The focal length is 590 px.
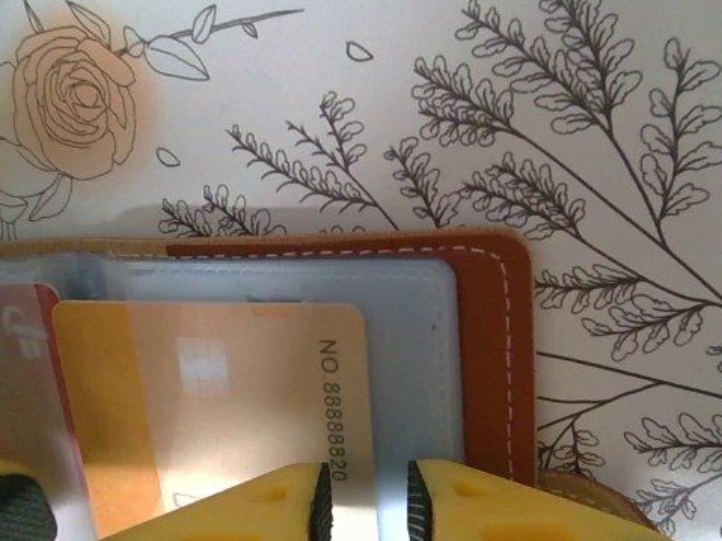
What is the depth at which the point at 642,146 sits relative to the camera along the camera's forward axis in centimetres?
7.8

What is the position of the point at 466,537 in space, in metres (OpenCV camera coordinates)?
(0.012, 0.030, 0.066)

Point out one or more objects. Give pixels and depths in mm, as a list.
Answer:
- card holder [499, 354]: 87 mm

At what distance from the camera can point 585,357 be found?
0.089 m

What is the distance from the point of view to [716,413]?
85 millimetres

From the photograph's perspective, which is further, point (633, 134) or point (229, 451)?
point (229, 451)

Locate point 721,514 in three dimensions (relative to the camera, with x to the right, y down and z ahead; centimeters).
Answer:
(5.5, 3.8, 9.0)

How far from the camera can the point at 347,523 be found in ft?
0.326

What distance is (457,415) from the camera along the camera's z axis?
0.090m

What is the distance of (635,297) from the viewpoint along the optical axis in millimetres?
84

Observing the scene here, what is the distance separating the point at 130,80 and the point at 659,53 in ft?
0.263

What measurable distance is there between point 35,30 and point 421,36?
0.067m

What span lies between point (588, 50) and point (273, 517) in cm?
7.2

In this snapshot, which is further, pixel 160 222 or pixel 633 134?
pixel 160 222

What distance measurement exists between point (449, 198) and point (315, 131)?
2.3 cm

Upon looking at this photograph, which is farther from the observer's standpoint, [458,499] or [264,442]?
[264,442]

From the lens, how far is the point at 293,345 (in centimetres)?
9.1

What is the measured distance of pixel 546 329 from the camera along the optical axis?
8.9 cm
